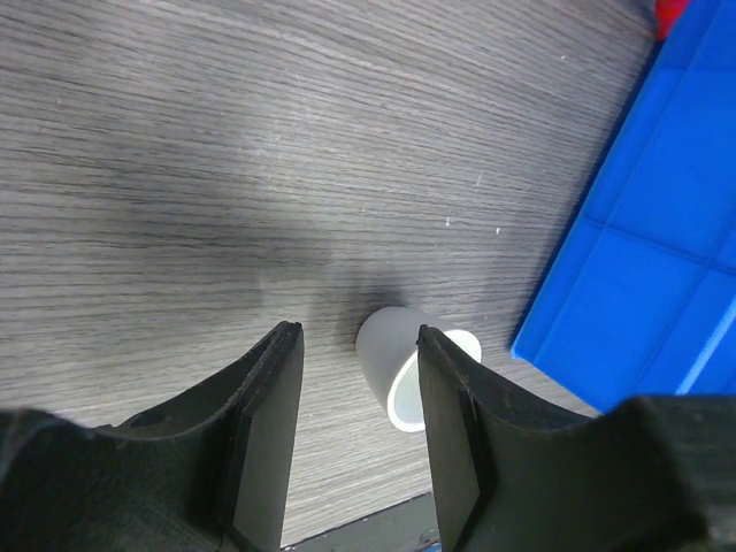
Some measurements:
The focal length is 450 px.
Is the blue bin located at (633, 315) to your left, gripper-wise? Write 1 for yes and 0 for no.
=> 0
Along the gripper's pointing direction, how far is the fingertip plane from the blue bin?
=> 1.6 inches
